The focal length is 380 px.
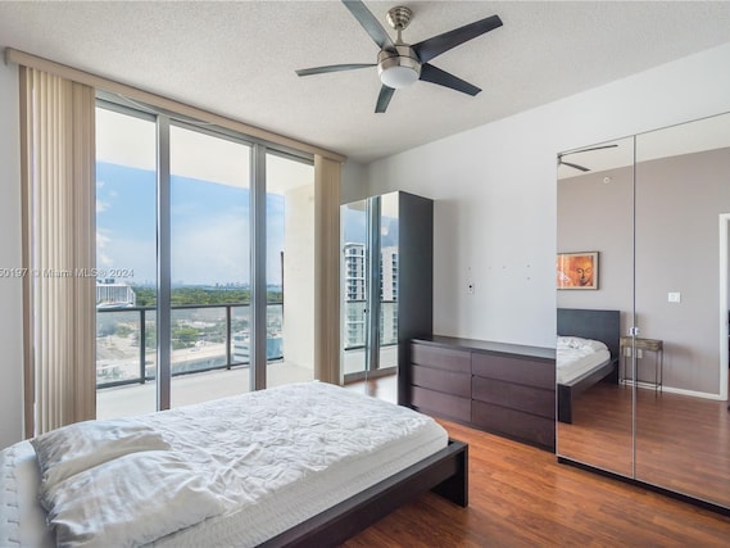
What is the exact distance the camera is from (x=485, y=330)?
372cm

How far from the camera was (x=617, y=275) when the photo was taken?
99.2 inches

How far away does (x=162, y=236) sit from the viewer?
332cm

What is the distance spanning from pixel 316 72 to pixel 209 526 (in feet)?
7.45

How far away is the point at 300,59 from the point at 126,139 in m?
1.72

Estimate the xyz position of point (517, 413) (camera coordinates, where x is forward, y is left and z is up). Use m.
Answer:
(3.01, -1.23, -1.12)

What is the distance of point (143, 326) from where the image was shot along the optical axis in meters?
3.32

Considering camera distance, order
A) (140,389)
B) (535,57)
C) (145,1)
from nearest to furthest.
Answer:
(145,1)
(535,57)
(140,389)

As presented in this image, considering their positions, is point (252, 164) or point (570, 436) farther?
point (252, 164)

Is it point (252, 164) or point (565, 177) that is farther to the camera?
point (252, 164)

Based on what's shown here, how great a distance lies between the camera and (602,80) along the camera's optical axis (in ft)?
9.31

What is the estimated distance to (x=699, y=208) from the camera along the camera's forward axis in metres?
2.18

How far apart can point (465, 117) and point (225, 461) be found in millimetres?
3340

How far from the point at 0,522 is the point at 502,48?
330cm

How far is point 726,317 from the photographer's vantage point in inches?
83.0

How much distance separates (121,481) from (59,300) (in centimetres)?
197

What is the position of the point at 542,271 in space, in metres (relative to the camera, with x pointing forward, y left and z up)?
(3.31, -1.57, 0.02)

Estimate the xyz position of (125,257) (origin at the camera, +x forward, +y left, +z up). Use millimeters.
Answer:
(3172, 1944, 137)

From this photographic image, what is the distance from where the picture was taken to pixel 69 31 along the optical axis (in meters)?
2.37

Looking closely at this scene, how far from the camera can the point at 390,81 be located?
7.26 ft

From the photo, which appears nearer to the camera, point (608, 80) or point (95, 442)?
point (95, 442)

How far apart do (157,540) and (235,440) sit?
63cm

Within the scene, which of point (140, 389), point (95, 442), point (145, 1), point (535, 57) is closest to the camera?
point (95, 442)
